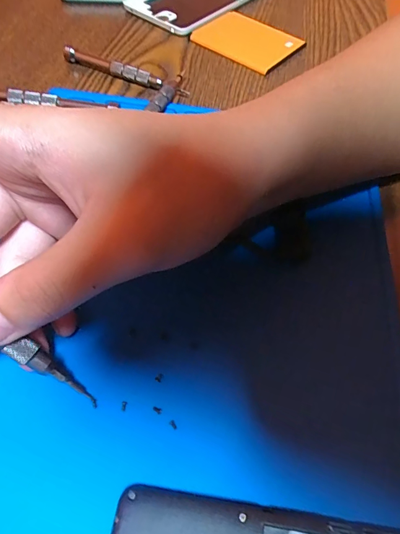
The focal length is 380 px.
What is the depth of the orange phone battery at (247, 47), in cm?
32.8
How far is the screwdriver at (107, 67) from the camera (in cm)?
28.9
